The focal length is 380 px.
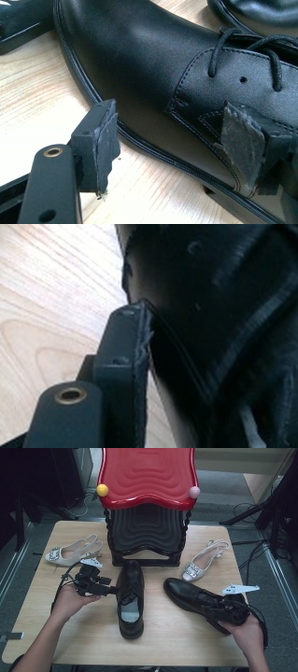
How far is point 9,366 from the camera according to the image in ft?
0.674

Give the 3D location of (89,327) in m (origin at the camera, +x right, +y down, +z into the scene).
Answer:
(-0.031, -0.005, 0.201)

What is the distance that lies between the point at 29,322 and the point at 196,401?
0.498 ft

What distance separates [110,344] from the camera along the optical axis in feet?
0.270

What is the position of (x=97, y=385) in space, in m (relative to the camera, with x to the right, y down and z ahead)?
(-0.010, 0.010, 0.077)

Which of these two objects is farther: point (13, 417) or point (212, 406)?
point (13, 417)

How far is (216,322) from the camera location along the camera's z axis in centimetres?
8.6

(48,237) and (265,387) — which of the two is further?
(48,237)

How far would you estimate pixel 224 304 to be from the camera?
87mm

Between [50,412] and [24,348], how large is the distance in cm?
14.9

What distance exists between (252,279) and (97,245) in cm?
14.6

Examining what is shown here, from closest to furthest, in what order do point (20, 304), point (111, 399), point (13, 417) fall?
point (111, 399), point (13, 417), point (20, 304)

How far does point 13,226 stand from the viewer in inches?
9.44

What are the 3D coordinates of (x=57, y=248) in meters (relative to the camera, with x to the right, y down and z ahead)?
(-0.054, -0.052, 0.225)

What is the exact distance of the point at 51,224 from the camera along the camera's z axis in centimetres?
23.2

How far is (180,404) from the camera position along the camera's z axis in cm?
8.9

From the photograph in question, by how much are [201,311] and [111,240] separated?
0.140 m

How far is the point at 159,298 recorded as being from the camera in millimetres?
104

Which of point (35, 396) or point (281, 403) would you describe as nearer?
point (281, 403)

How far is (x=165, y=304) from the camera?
0.100m

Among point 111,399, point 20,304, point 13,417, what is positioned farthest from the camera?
point 20,304
